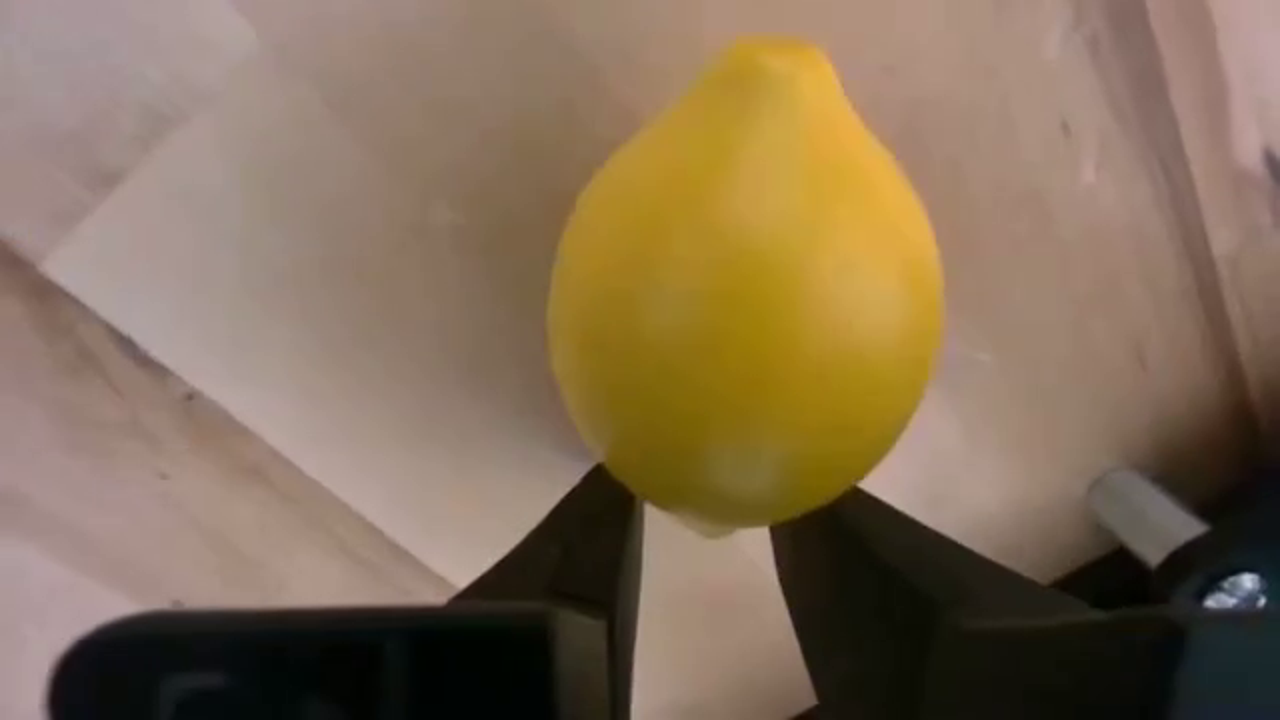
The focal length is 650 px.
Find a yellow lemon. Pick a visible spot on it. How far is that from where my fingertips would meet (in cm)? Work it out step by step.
Where the fingertips would meet: at (697, 474), depth ~ 10.9 cm
Yellow lemon: at (745, 313), depth ~ 6.1 cm
Ahead = object depth - fingertip depth = 6.1 - 10.9 = -4.8 cm
Right of the fingertips ~ 0.0 cm
Down from the fingertips ~ -2.3 cm
Total distance = sqrt(ahead**2 + right**2 + down**2) = sqrt((-4.8)**2 + 0.0**2 + (-2.3)**2) = 5.3 cm
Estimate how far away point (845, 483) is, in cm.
7.3
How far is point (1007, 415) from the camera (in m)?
0.12
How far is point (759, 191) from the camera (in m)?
0.06
